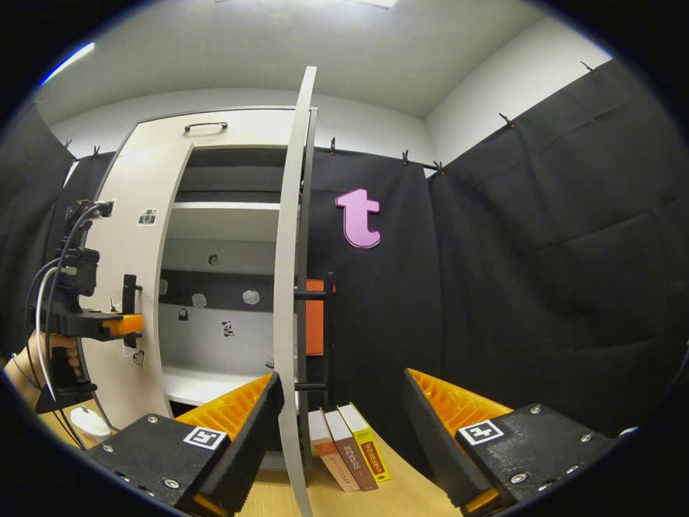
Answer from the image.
**I wonder if pixel (287, 109) is further away from the camera than pixel (544, 182). True or false?**
false

**Find which of pixel (375, 181) and pixel (146, 251) lies farther from the camera.**
pixel (375, 181)

**Estimate, in the real 3D scene, the distance from pixel (151, 135) to pixel (544, 182).**
approximately 47.1 inches

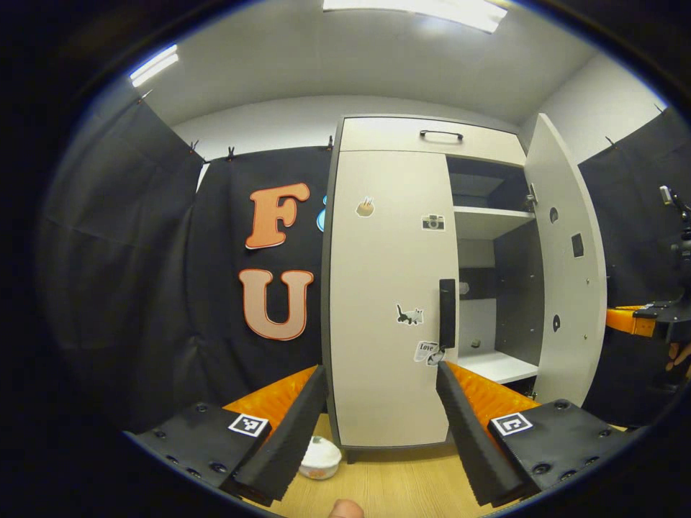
**I wonder if pixel (332, 260) is further away from the camera than pixel (294, 250). True or false?**
false

**Find which of pixel (482, 132) and pixel (204, 298) lies farther from the camera.**
pixel (204, 298)

**Estimate, in the real 3D scene, the distance from pixel (238, 346) to pixel (204, 298).**
approximately 10.1 inches

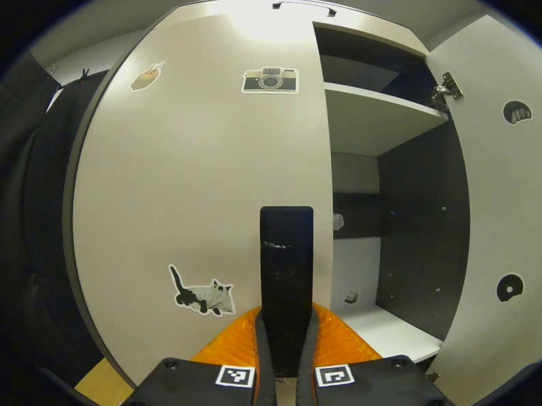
**I wonder if pixel (348, 212) is further away from the camera than pixel (115, 317). True or false?**
true

**Find which of pixel (100, 226) and pixel (361, 299) lies farther from the camera.**
pixel (361, 299)

**Estimate, in the real 3D scene, the distance from pixel (361, 299) to pixel (451, 162).**
approximately 15.2 inches

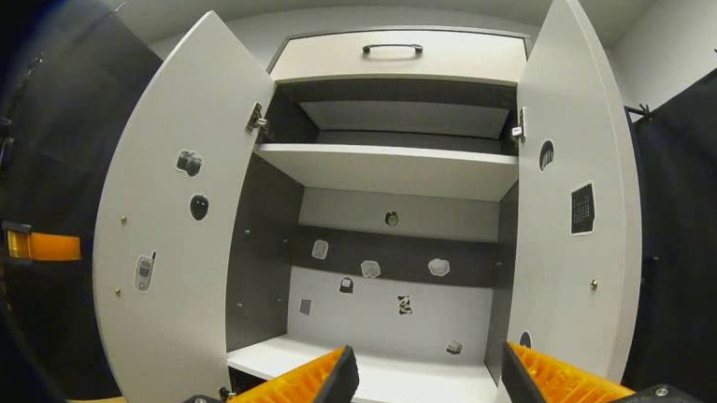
**I wonder if pixel (606, 347) is further away from the camera than pixel (277, 4). True or false?**
false

**Find which of pixel (437, 60) and pixel (282, 209) lies farther from the camera.**
pixel (282, 209)

**Estimate, in the real 3D scene, the distance from pixel (573, 242) to pixel (445, 76).**
approximately 13.8 inches

